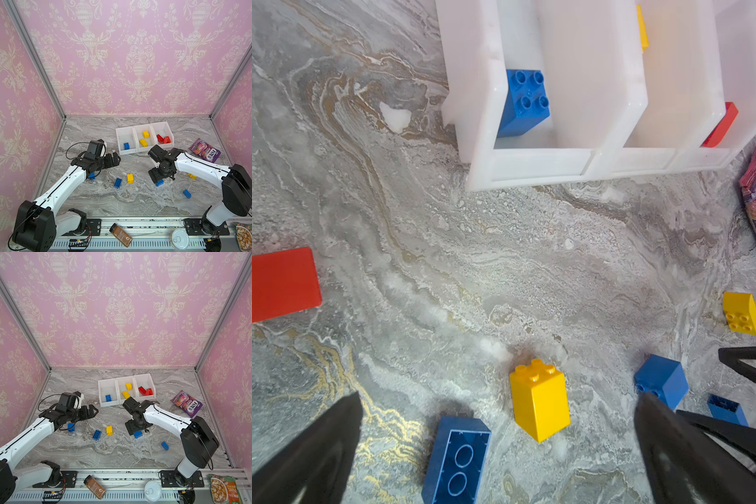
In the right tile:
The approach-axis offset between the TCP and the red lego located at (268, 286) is 6.4 cm.
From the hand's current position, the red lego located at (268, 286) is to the left.
